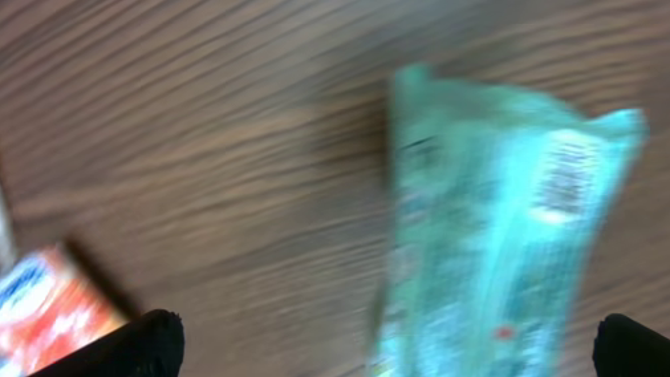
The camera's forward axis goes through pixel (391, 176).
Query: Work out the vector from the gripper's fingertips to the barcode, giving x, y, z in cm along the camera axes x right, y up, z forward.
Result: [5.5, 3.3, 4.3]
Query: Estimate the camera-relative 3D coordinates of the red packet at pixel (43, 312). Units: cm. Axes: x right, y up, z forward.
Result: [-19.0, -7.4, 23.2]
